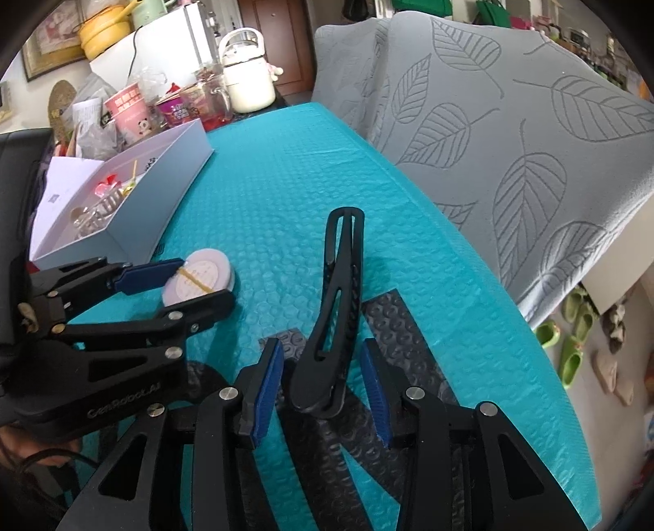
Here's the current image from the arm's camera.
**Question:** Please report the distance between the lens and the long black hair clip located at x=337, y=310.
[1] 242 mm
[2] 471 mm
[3] 917 mm
[4] 124 mm
**Answer:** [4] 124 mm

**Question:** Please report the distance between the lens and pixel x=160, y=90.
[1] 511 mm
[2] 339 mm
**Answer:** [1] 511 mm

**Question:** Please report the distance between the lens and pixel x=116, y=277.
[1] 16 mm
[2] 63 mm
[3] 32 mm
[4] 125 mm
**Answer:** [4] 125 mm

**Question:** Please report the distance between the lens and pixel x=216, y=471.
[1] 320 mm
[2] 85 mm
[3] 165 mm
[4] 44 mm
**Answer:** [4] 44 mm

**Question:** Please report the distance between the lens and pixel x=223, y=107.
[1] 693 mm
[2] 341 mm
**Answer:** [2] 341 mm

